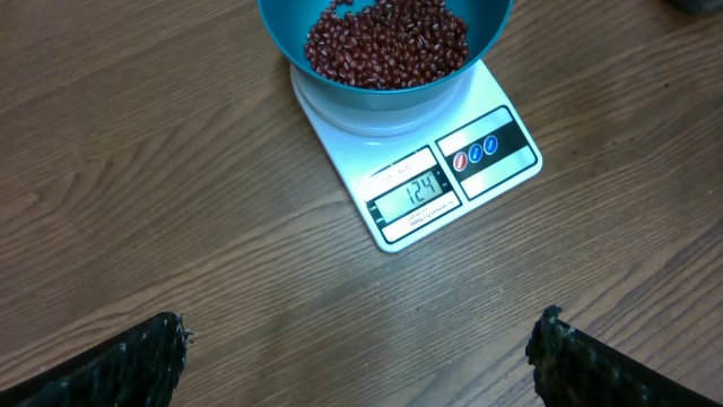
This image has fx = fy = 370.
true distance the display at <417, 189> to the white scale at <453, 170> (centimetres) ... 3
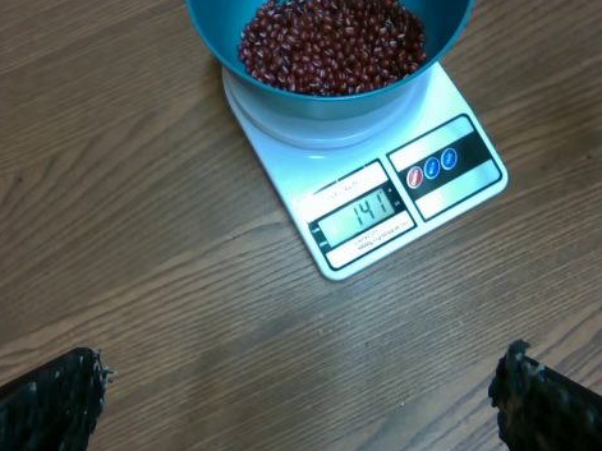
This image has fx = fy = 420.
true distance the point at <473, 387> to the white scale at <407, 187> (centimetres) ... 14
